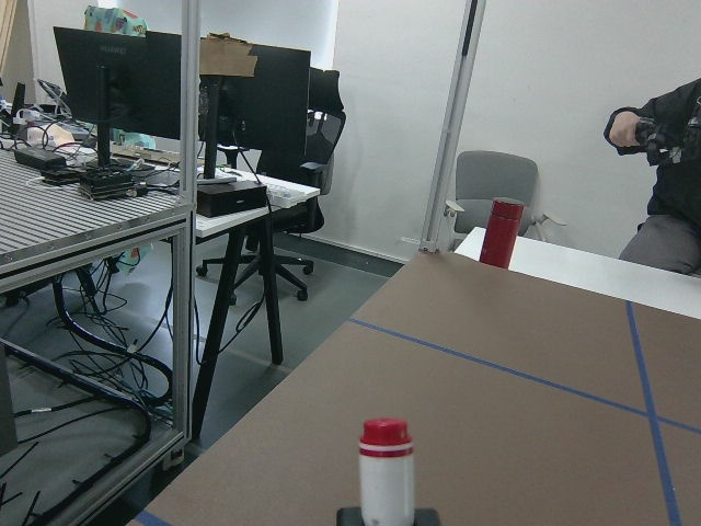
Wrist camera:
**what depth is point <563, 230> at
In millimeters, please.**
I'd estimate 2679 millimeters.

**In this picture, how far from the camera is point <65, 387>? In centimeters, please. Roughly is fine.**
Looks like 164 centimeters.

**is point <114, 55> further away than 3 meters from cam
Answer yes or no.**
No

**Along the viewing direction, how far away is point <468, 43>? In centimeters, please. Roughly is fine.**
Roughly 94 centimeters from the viewpoint.

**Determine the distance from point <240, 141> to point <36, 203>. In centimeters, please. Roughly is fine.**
Around 69 centimeters.

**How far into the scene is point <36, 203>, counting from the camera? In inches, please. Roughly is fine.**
Somewhere near 45 inches.

